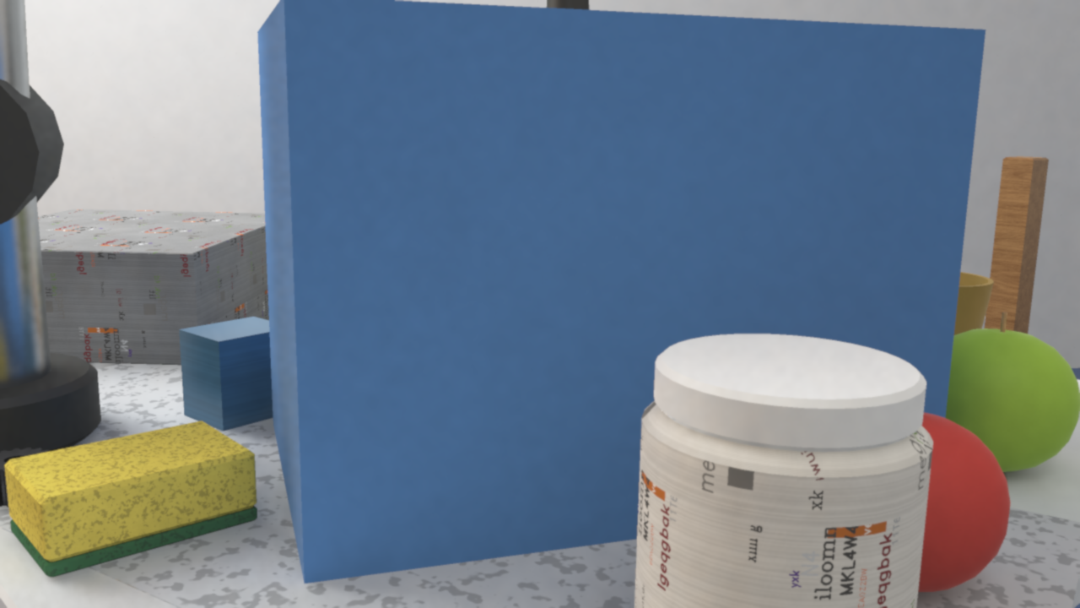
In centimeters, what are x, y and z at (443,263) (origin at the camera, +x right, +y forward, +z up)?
(-3.7, 37.2, 1.6)

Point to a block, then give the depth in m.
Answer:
[227, 372], 0.549 m

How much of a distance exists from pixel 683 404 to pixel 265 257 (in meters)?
0.615

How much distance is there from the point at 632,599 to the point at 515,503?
0.063 meters

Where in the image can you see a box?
[148, 279]

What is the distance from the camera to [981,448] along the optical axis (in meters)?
0.367

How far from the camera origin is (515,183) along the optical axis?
14.76 inches

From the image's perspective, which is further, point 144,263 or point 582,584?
point 144,263

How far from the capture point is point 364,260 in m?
0.362

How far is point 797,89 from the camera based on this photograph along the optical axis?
40.5cm

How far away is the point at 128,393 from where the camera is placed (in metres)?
0.619

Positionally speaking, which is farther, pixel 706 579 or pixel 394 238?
pixel 394 238

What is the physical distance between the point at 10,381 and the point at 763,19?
16.35 inches

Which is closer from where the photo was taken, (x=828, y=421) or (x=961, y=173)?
(x=828, y=421)

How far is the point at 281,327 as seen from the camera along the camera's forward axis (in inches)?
17.44

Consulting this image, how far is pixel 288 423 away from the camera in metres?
0.429

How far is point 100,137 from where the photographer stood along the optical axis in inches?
104.07

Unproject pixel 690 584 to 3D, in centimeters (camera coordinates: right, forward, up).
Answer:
(4.3, 28.0, -8.1)

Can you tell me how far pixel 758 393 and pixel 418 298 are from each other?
153 millimetres
